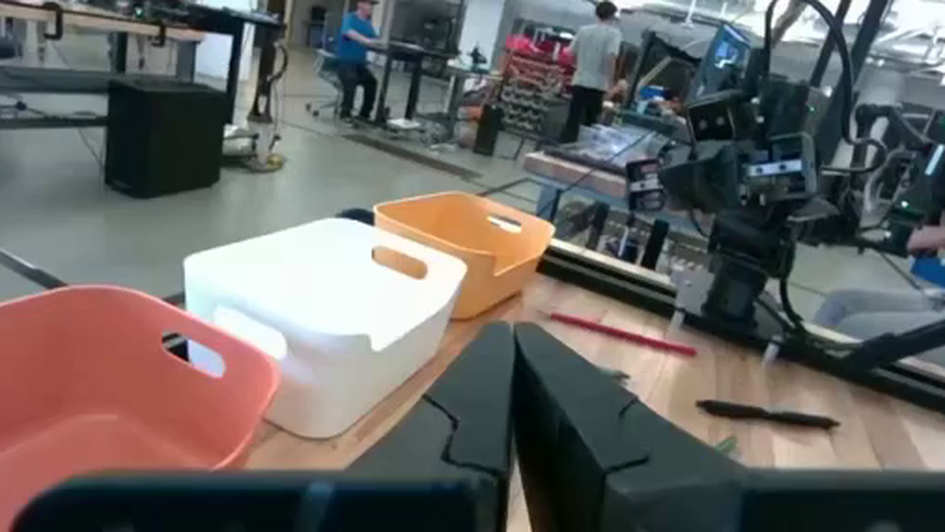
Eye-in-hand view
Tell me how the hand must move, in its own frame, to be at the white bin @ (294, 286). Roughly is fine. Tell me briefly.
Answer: Move 16 cm left, 15 cm down and 38 cm forward.
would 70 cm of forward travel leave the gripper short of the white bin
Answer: No.
